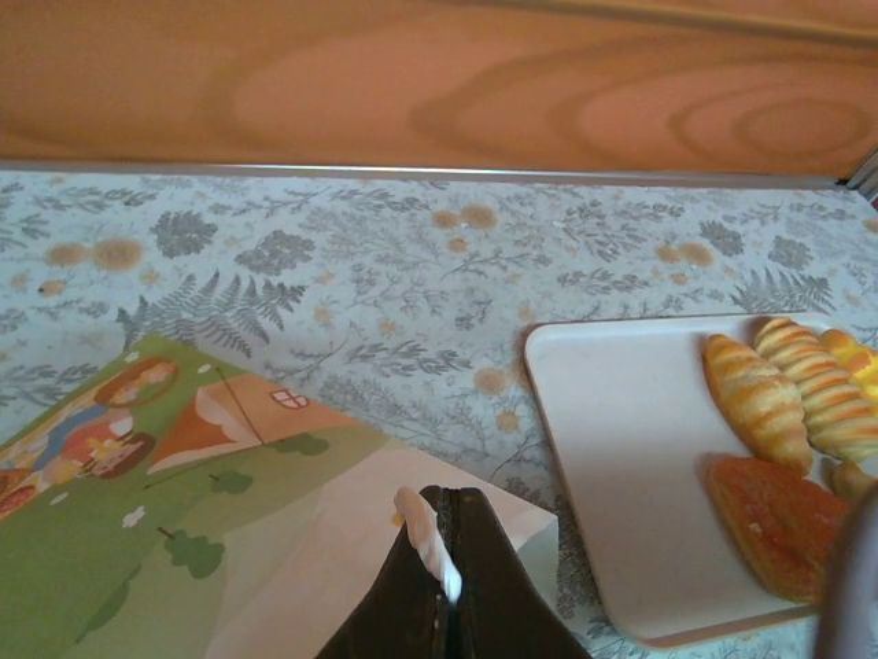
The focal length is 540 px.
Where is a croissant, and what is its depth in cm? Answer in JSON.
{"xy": [757, 398], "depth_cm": 45.4}
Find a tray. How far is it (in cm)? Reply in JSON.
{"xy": [635, 424], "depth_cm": 46.3}
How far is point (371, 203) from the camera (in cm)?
57.4
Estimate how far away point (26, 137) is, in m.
0.529
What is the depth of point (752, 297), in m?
0.593
